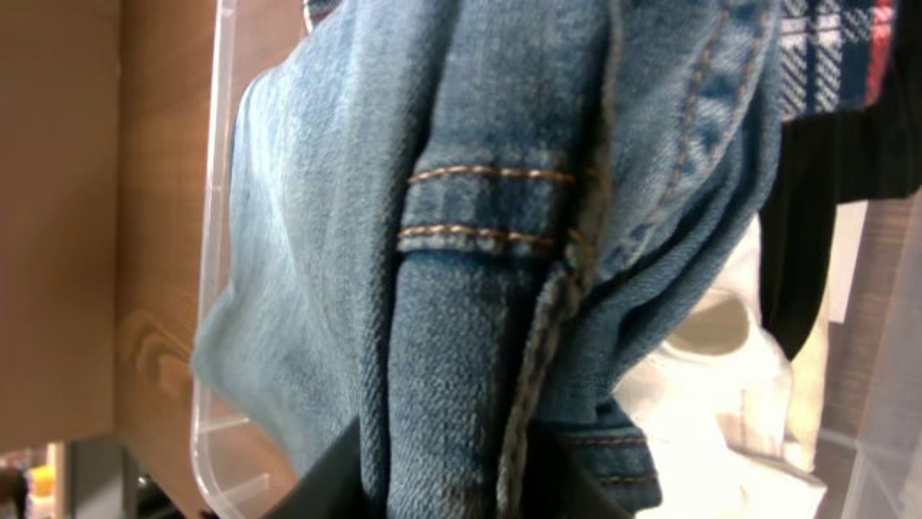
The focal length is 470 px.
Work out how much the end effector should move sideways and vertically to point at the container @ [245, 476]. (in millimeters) 104 millimeters to the left, then 120 millimeters down
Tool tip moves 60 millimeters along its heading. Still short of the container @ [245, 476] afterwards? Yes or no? yes
